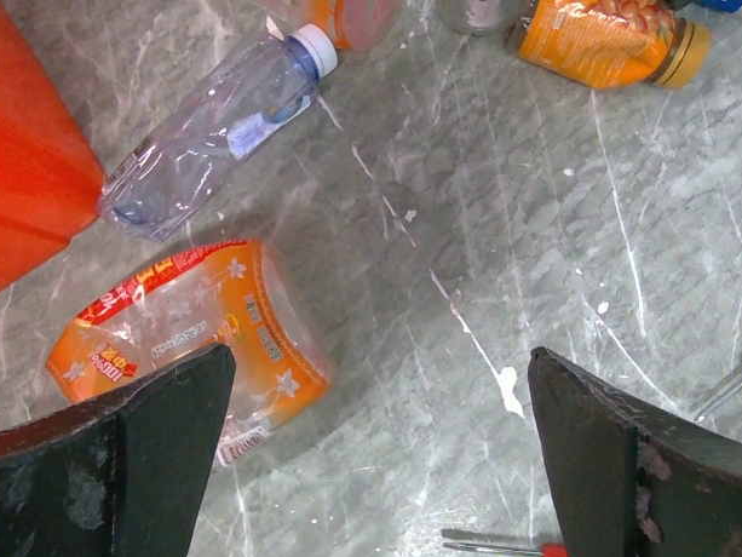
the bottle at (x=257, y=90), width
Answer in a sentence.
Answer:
The estimated width of the bottle at (x=257, y=90) is 5.1 centimeters.
